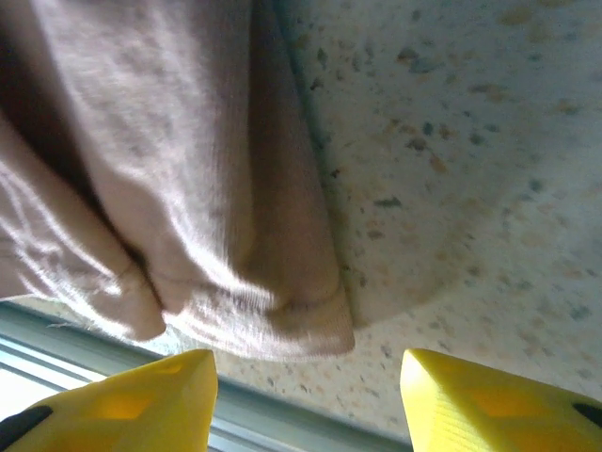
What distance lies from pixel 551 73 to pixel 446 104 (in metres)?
0.015

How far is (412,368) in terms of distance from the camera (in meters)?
0.084

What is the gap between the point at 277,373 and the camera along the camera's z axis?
135 mm

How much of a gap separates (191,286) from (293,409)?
0.260ft

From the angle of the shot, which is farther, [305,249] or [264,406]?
[264,406]

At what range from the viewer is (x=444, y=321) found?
0.305 feet

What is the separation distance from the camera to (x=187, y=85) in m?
0.059

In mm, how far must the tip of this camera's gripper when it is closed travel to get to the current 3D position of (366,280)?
26

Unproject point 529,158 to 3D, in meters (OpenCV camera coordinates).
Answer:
(0.040, -0.012, 0.064)

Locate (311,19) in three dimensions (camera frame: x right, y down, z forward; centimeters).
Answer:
(0.2, -3.6, 6.2)

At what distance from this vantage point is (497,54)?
0.057m

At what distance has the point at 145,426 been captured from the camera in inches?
2.28

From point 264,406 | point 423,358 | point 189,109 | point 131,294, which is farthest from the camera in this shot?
point 264,406

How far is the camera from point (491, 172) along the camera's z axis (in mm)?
67

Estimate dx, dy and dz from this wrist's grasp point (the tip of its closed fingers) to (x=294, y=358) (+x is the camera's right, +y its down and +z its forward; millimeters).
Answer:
(-3, 1, 10)

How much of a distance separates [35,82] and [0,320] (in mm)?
188

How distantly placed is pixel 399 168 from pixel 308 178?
1.8cm

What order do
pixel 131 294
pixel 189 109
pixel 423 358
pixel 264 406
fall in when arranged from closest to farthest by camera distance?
pixel 189 109 < pixel 423 358 < pixel 131 294 < pixel 264 406

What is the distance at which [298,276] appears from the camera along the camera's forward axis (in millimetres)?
87

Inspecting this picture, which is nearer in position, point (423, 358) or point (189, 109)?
point (189, 109)

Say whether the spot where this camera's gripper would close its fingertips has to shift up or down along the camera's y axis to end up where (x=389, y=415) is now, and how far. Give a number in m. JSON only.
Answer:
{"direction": "down", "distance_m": 0.030}

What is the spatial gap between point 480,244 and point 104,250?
0.307ft

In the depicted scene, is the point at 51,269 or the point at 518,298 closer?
the point at 518,298

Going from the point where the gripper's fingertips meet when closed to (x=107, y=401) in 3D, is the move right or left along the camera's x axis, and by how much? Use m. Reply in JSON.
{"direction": "left", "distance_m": 0.039}

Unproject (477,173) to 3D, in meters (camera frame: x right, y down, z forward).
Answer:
(0.033, -0.010, 0.068)

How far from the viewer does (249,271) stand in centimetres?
8.3

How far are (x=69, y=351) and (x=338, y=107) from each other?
204mm
